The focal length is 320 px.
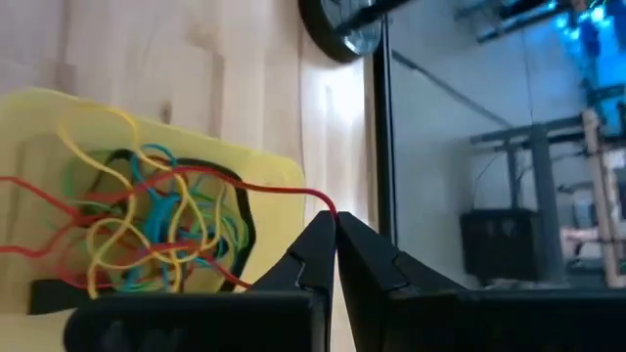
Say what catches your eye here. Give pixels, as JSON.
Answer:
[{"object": "red rubber band", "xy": [284, 191]}]

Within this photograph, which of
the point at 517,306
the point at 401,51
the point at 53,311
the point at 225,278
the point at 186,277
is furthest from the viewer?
the point at 401,51

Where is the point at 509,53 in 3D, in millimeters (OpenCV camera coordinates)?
(2321, -1432, 3708)

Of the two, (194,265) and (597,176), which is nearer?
(194,265)

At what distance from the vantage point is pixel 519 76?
3817 mm

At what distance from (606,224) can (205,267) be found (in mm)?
3156

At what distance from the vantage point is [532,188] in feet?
8.645

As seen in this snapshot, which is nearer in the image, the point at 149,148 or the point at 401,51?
the point at 149,148

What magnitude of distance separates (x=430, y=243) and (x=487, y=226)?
55.0 centimetres

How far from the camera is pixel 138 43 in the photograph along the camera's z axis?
24.6cm

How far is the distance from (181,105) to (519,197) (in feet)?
10.157

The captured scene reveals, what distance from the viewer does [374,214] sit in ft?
1.377

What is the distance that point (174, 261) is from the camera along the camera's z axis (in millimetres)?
200

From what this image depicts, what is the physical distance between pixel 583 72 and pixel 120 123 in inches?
177.04

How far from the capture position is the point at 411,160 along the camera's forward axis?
2.117 metres

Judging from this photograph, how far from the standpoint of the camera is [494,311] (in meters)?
0.036

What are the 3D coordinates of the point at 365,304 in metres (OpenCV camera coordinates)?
(0.013, 0.031, 0.077)

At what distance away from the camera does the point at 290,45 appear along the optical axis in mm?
353
